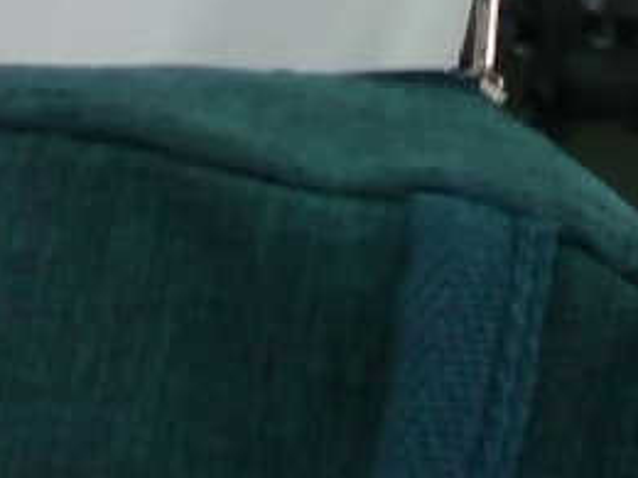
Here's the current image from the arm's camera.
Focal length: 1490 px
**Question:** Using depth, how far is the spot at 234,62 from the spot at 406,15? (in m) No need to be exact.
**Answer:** 0.32 m

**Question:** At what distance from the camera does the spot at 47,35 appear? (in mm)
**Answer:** 779 mm

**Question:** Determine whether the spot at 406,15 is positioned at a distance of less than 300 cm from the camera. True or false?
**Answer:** true

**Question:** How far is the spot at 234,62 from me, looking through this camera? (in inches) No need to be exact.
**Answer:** 40 in

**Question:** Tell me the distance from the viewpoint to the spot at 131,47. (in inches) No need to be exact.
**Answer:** 34 in

